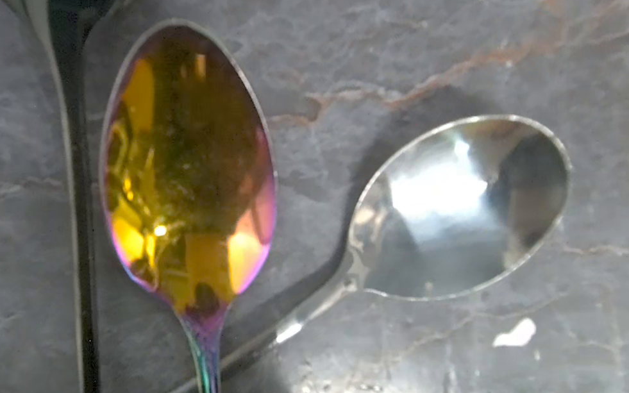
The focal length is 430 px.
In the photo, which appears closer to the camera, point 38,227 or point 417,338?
point 38,227

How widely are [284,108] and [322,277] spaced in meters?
0.037

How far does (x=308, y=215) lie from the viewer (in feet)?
0.329

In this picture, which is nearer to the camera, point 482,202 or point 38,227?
point 38,227

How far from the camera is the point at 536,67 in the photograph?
118 millimetres

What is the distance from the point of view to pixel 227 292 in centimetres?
8.4

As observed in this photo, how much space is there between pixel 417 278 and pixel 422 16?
0.057 metres

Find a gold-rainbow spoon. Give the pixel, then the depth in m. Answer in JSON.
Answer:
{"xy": [188, 170], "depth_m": 0.078}

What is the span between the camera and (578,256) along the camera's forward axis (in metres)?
0.125

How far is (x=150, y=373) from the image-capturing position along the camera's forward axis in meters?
0.089

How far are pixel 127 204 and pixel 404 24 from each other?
73 mm

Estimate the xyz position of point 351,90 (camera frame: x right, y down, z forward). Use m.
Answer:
(0.007, -0.022, 0.103)

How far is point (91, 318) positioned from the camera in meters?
0.084

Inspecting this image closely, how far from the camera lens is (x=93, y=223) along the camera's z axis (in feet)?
0.278

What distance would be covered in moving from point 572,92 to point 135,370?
4.79 inches

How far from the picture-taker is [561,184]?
0.114 m

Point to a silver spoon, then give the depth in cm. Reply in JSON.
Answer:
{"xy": [462, 209], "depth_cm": 11.0}

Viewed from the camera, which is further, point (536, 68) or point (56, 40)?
point (536, 68)

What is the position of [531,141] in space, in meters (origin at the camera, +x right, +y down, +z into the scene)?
(0.047, -0.011, 0.110)
